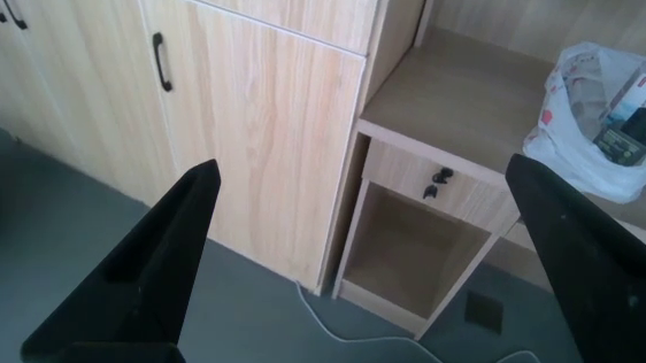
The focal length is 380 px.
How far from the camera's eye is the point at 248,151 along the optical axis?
2.406 feet

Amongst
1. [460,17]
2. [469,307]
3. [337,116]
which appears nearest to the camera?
[337,116]

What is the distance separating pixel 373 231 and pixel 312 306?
0.253 meters

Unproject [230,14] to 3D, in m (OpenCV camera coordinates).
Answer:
(-0.138, -0.248, 0.567)

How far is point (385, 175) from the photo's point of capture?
2.133 ft

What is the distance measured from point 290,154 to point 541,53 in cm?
55.6

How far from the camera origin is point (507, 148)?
585 mm

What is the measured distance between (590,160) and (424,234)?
22.45 inches

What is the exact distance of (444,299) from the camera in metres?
0.806

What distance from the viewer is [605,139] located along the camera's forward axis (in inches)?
20.42

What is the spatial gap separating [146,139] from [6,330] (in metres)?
0.534

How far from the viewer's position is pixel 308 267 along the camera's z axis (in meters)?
0.905

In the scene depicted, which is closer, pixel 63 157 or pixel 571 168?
pixel 571 168

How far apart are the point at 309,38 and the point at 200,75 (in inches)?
9.07

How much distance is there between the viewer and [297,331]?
0.941 meters

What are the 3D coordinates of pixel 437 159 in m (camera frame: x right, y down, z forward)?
(0.171, -0.033, 0.572)

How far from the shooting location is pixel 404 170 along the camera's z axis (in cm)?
62.4

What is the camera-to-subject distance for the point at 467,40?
803 mm

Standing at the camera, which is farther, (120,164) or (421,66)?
(120,164)

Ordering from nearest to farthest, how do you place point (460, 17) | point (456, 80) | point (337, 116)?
1. point (337, 116)
2. point (456, 80)
3. point (460, 17)

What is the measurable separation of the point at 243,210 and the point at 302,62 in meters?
0.413

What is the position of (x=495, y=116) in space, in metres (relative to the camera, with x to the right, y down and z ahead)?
(0.289, -0.108, 0.636)

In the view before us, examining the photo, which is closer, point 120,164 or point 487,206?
point 487,206
